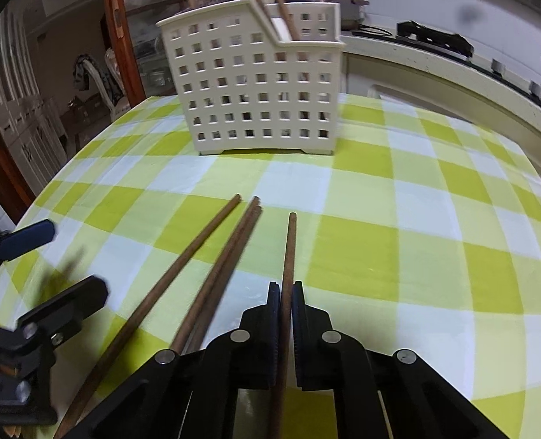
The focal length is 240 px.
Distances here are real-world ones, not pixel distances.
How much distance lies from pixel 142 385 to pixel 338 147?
0.242 meters

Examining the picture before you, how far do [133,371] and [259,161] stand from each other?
0.654ft

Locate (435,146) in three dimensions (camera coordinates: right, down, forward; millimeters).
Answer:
(192, -90, 226)

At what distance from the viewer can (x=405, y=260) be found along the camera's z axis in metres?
0.136

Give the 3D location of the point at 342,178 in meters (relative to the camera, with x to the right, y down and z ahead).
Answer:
(0.061, -0.035, 0.195)

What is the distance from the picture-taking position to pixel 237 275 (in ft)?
0.466

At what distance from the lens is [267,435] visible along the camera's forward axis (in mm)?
78

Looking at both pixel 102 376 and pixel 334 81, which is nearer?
pixel 102 376

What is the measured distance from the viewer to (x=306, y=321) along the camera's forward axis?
0.089 metres

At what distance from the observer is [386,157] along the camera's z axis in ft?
0.697

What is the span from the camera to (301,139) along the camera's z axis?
21.1 cm

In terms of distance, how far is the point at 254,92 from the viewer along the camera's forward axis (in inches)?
7.15

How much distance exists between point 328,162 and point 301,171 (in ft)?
0.091

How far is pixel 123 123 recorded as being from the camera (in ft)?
1.279

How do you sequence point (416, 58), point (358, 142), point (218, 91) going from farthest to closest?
point (416, 58), point (358, 142), point (218, 91)

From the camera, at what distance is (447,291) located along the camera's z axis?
11.5 cm

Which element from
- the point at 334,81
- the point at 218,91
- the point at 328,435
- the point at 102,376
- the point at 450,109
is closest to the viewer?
the point at 328,435

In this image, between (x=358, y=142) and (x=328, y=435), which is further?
(x=358, y=142)

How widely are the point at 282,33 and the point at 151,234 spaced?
0.211m

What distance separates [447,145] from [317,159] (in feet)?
0.585

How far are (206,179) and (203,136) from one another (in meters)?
0.051

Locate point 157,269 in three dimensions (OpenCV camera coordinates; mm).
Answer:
(-79, 34, 151)

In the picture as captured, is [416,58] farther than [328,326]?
Yes
